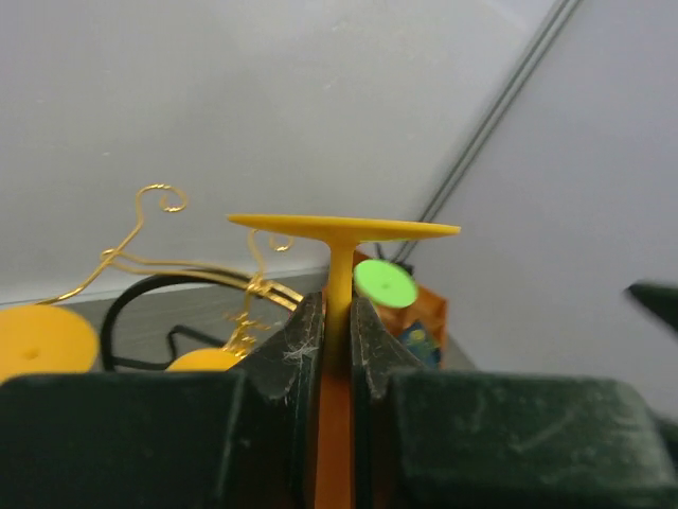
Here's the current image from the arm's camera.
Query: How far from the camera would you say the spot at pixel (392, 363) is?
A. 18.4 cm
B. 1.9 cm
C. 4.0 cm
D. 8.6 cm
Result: D
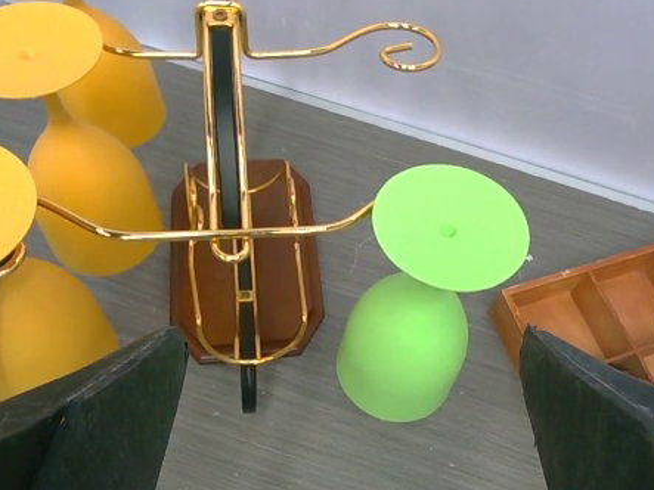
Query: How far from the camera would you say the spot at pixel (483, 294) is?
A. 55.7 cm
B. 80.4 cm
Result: A
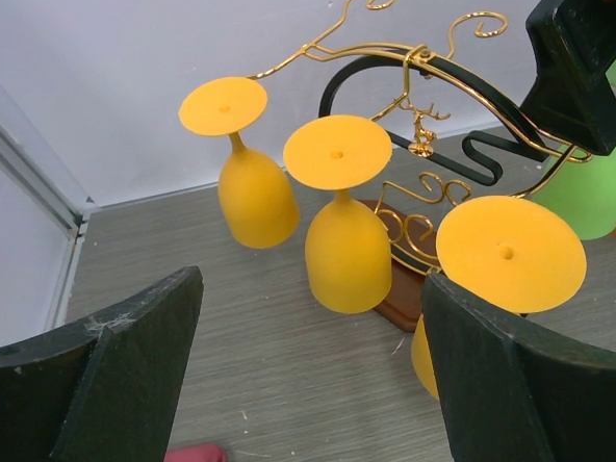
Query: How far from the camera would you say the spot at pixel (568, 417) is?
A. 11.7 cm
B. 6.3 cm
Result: B
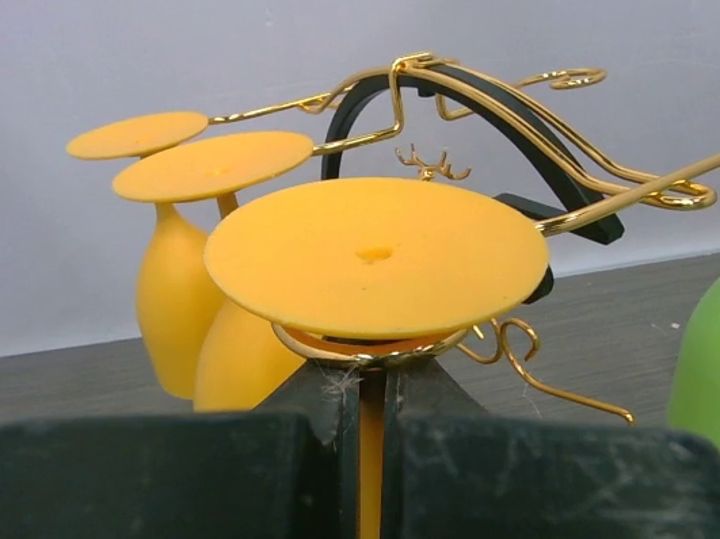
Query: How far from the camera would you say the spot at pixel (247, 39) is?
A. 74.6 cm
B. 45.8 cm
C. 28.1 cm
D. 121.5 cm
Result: B
